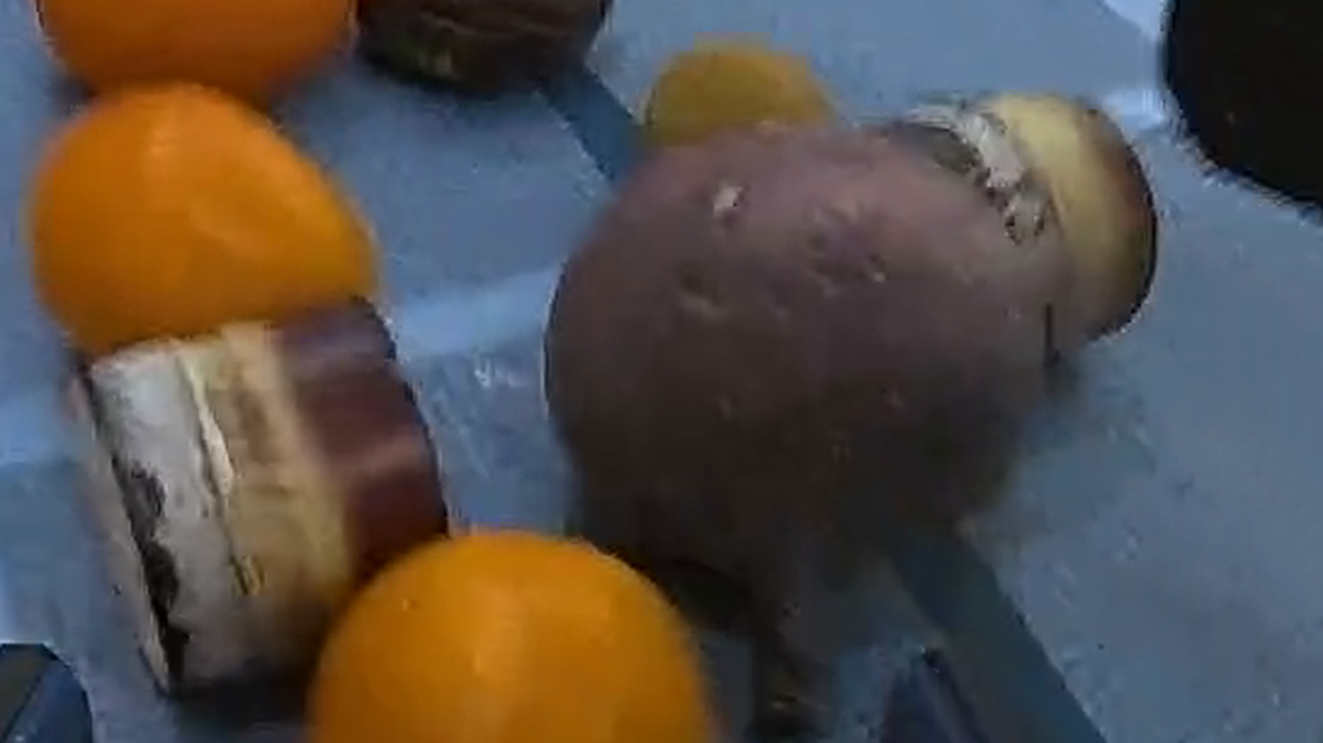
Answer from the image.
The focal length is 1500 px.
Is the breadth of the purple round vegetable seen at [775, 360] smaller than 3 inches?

Yes

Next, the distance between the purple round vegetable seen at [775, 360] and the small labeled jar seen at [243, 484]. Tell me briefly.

They're about 1.9 inches apart.

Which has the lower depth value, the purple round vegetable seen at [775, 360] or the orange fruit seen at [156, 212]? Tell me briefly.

Going with the purple round vegetable.

